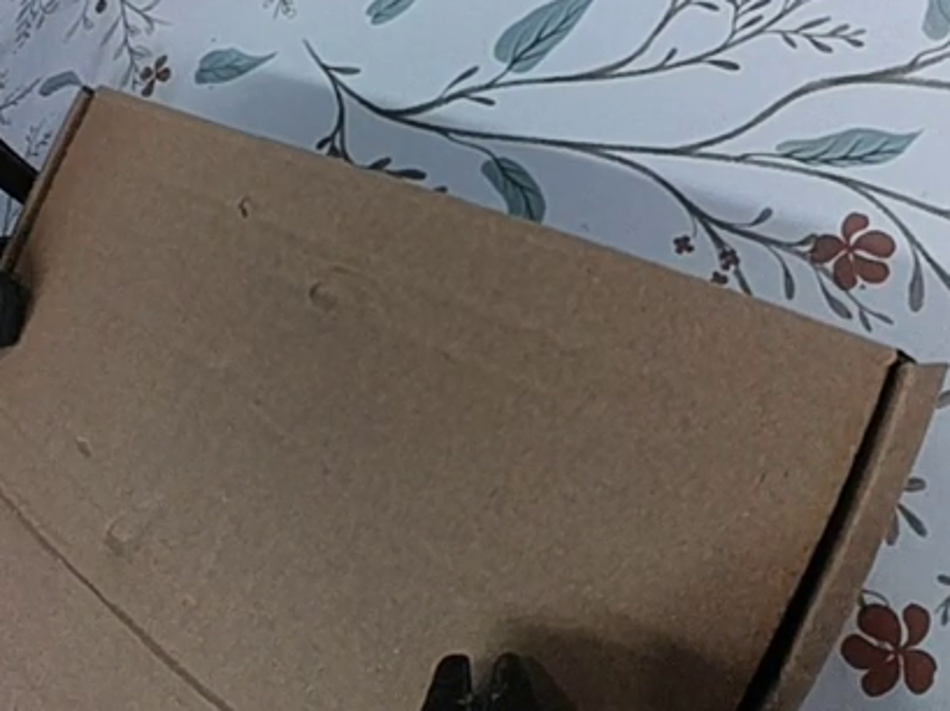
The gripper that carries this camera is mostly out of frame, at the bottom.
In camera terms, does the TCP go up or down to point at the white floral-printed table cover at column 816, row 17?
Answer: Up
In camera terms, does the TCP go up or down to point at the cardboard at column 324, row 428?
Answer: Up
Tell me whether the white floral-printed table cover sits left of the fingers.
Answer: No
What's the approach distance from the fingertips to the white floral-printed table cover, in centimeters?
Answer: About 10.0 centimeters
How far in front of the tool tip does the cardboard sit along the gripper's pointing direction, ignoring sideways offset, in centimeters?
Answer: About 3.4 centimeters
